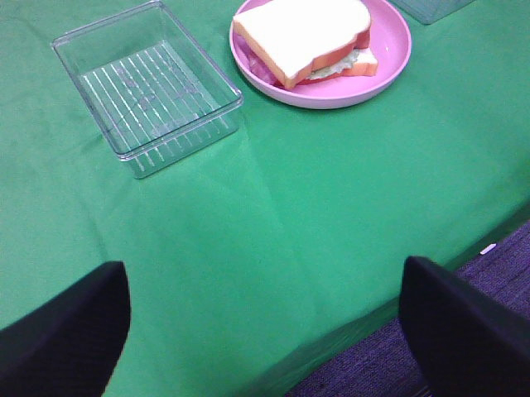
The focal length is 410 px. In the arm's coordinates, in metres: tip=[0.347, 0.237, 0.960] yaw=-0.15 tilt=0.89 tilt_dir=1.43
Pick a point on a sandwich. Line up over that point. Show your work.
Sandwich: at (306, 34)
Where the gripper would land: (256, 369)
Offset right in the picture ≈ 0.050 m
Offset up in the picture ≈ 0.343 m
Picture right, in the arm's axes = (cos(yaw), sin(yaw)) = (cos(-0.15), sin(-0.15)) = (0.989, -0.149)
Picture up, in the arm's axes = (-sin(yaw), cos(yaw)) = (0.149, 0.989)
Move = offset right · picture right + offset up · picture up = 0.050 · (0.989, -0.149) + 0.343 · (0.149, 0.989) = (0.101, 0.332) m
New position = tip + move = (0.347, 0.237) + (0.101, 0.332) = (0.448, 0.569) m
Distance to move = √(0.101² + 0.332²) = 0.347 m
Already lined up (within 0.02 m)? 0.347 ≥ 0.02, so no
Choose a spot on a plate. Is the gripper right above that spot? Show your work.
Plate: at (331, 90)
Where the gripper would land: (256, 369)
Offset right in the picture ≈ 0.081 m
Offset up in the picture ≈ 0.290 m
Picture right, in the arm's axes = (cos(yaw), sin(yaw)) = (cos(-0.15), sin(-0.15)) = (0.989, -0.149)
Picture up, in the arm's axes = (-sin(yaw), cos(yaw)) = (0.149, 0.989)
Move = offset right · picture right + offset up · picture up = 0.081 · (0.989, -0.149) + 0.290 · (0.149, 0.989) = (0.123, 0.275) m
New position = tip + move = (0.347, 0.237) + (0.123, 0.275) = (0.470, 0.512) m
Distance to move = √(0.123² + 0.275²) = 0.301 m
Lined up (within 0.02 m)? 0.301 ≥ 0.02, so no
